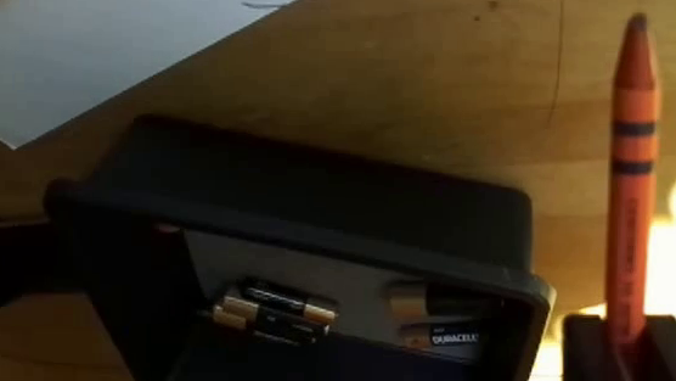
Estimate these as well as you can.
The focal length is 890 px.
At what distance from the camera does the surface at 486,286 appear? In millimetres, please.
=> 278
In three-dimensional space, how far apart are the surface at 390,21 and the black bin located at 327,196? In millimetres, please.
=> 63
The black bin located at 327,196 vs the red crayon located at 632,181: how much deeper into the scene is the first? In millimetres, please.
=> 159
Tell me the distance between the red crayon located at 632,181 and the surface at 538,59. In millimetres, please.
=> 131
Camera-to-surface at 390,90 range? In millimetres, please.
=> 297
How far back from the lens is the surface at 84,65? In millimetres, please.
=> 330
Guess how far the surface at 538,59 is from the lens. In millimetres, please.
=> 268
